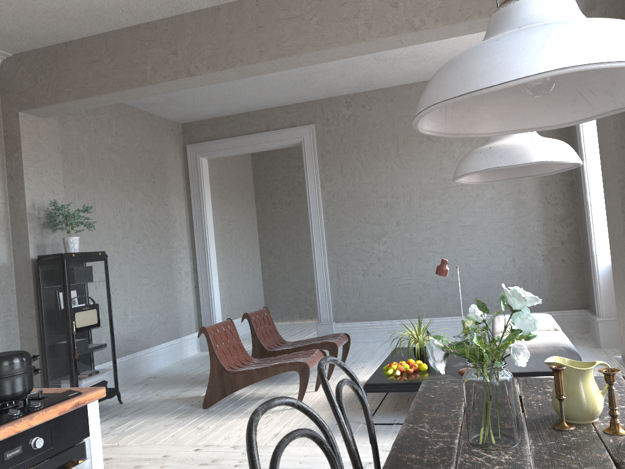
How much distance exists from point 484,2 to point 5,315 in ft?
15.4

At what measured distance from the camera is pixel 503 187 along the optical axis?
662 cm

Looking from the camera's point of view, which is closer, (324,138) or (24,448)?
(24,448)

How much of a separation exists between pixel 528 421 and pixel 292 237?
27.7 feet

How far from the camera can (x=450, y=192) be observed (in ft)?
22.3

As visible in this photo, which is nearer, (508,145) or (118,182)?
(508,145)

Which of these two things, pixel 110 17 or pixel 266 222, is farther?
pixel 266 222

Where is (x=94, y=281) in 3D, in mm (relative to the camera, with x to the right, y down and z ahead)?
(-2223, 430, 4974)

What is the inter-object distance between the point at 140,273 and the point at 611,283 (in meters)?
5.32

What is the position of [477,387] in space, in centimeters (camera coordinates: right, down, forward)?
(36, 39, 137)

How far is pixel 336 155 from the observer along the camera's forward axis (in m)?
7.21

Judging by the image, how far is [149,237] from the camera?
6861mm

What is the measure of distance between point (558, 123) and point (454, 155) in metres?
5.98

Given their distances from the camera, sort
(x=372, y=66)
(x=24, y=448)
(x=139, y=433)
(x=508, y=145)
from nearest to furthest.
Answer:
(x=508, y=145) → (x=24, y=448) → (x=139, y=433) → (x=372, y=66)

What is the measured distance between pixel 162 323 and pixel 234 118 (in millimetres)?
2978

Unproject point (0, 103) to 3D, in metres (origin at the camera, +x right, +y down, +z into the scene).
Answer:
(-3.05, -1.19, 4.92)

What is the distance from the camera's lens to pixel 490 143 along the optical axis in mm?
1602

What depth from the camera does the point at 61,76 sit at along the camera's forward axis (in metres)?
4.73

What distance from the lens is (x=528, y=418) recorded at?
5.22 ft

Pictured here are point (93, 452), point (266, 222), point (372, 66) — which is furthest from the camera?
point (266, 222)

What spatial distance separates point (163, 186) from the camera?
727cm

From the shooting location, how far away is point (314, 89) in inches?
268

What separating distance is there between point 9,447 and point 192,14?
3.68 m
